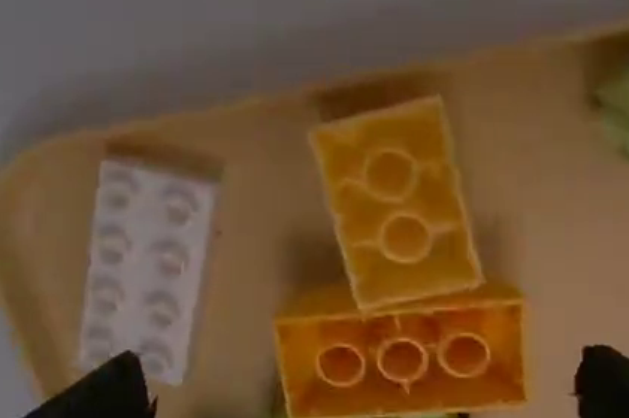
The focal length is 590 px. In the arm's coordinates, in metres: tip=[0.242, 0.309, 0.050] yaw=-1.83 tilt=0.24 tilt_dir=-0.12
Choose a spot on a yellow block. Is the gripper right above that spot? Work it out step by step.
Yellow block: at (398, 208)
Where the gripper would land: (371, 265)
Offset right in the image ~ 0.007 m
Offset up in the image ~ 0.014 m
Image right, in the arm's axes = (cos(yaw), sin(yaw)) = (cos(-1.83), sin(-1.83)) = (-0.256, -0.967)
Image up, in the arm's axes = (-sin(yaw), cos(yaw)) = (0.967, -0.256)
Move = offset right * image right + offset up * image up = 0.007 * (-0.256, -0.967) + 0.014 * (0.967, -0.256) = (0.012, -0.010) m
New position = tip + move = (0.242, 0.309) + (0.012, -0.010) = (0.254, 0.299) m
Distance to move = sqrt(0.012**2 + (-0.010)**2) = 0.016 m
Lined up (within 0.02 m)? 0.016 < 0.02, so yes
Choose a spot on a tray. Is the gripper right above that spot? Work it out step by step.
Tray: at (552, 226)
Where the gripper would land: (371, 265)
Offset right in the image ~ 0.051 m
Offset up in the image ~ 0.002 m
Image right, in the arm's axes = (cos(yaw), sin(yaw)) = (cos(-1.83), sin(-1.83)) = (-0.256, -0.967)
Image up, in the arm's axes = (-sin(yaw), cos(yaw)) = (0.967, -0.256)
Move = offset right * image right + offset up * image up = 0.051 * (-0.256, -0.967) + 0.002 * (0.967, -0.256) = (-0.011, -0.050) m
New position = tip + move = (0.242, 0.309) + (-0.011, -0.050) = (0.231, 0.259) m
Distance to move = sqrt((-0.011)**2 + (-0.050)**2) = 0.051 m
Lined up (within 0.02 m)? 0.051 >= 0.02, so no
